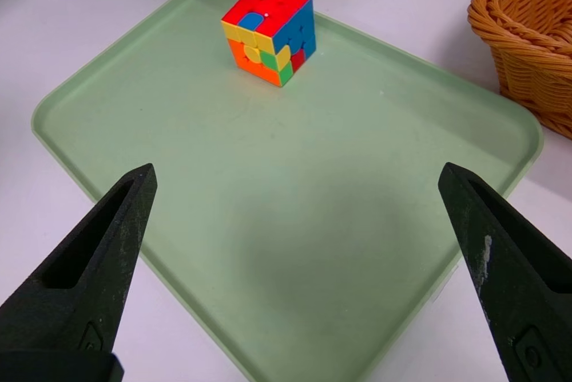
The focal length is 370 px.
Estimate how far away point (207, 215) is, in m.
0.288
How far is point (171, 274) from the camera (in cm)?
27.1
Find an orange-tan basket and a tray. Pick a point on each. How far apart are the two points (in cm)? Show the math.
Orange-tan basket: pixel (549, 24), depth ≈ 29.5 cm
Tray: pixel (300, 251), depth ≈ 26.1 cm
Gap across the image ≈ 26.9 cm
Depth gap = 29.5 - 26.1 = 3.4 cm
Distance = √(gap across the image² + depth gap²) = √(26.9² + 3.4²) = 27.1 cm
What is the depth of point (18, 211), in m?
0.328
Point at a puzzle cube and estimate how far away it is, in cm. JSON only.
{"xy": [267, 23], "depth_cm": 29.3}
